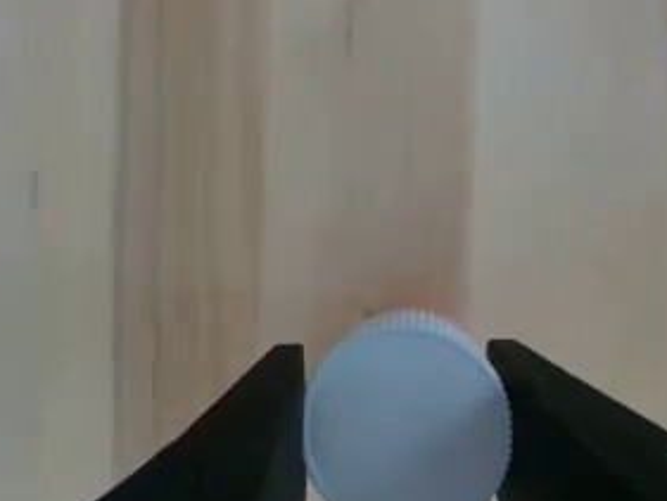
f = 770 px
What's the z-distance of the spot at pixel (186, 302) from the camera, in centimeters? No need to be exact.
~16 cm
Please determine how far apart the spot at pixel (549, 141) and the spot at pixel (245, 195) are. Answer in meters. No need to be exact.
~0.06 m
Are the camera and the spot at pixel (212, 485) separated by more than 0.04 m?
yes
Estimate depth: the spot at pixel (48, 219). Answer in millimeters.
~160 mm
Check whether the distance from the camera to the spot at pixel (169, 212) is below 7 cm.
no
